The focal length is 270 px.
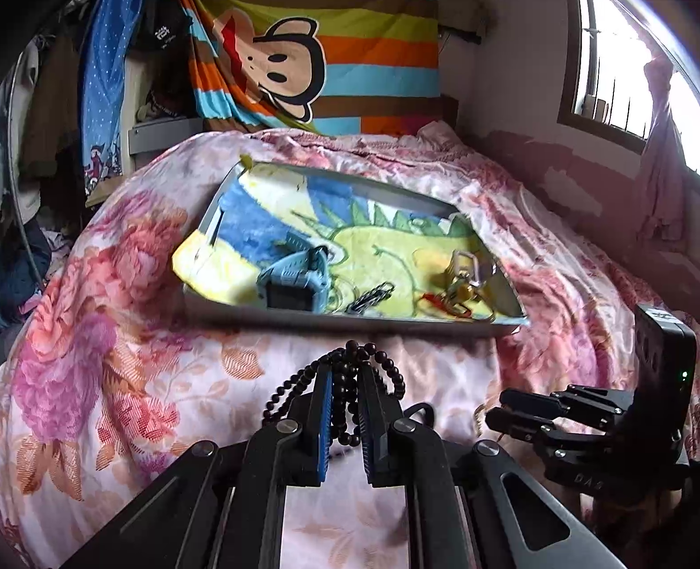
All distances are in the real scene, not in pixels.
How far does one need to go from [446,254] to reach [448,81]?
182.3 centimetres

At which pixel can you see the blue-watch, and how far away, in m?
[293, 279], 0.196 m

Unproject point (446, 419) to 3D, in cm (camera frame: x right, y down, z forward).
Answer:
(7.8, 10.6, 18.9)

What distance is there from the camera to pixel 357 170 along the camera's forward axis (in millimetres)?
749

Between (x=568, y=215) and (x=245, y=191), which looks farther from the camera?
(x=568, y=215)

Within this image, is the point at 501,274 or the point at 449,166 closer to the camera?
the point at 501,274

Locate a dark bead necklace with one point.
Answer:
(348, 364)

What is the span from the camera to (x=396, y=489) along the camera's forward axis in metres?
0.133

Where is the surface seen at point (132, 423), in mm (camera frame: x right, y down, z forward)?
(-123, 76, 102)

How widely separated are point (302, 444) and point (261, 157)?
0.486 m

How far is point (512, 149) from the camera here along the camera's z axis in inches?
47.74

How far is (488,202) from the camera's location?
77.9 centimetres

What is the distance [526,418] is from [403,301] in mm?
166

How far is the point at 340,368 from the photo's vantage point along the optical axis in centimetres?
11.9

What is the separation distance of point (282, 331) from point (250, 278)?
6.3cm

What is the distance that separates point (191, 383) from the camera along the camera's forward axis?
0.147 metres

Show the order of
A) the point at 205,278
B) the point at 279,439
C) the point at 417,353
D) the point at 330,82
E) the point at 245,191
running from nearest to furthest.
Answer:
the point at 279,439, the point at 205,278, the point at 417,353, the point at 245,191, the point at 330,82

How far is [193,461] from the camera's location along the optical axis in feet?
0.169

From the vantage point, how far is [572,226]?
2.749ft
